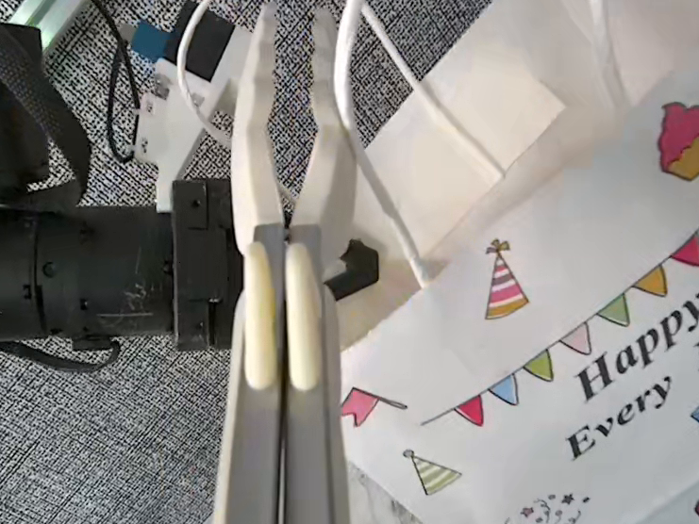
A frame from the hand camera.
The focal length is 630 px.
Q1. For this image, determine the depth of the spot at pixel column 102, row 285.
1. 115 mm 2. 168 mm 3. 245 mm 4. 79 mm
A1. 3

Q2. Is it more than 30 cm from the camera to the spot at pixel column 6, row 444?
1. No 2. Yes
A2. 2

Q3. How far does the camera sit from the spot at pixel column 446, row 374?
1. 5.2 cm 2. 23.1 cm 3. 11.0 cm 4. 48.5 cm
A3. 2

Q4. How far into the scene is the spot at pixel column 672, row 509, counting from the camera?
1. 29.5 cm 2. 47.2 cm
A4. 1

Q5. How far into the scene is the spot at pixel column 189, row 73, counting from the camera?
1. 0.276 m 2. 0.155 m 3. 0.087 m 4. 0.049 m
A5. 1

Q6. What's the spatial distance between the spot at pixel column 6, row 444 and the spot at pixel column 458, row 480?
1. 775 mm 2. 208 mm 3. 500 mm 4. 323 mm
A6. 3

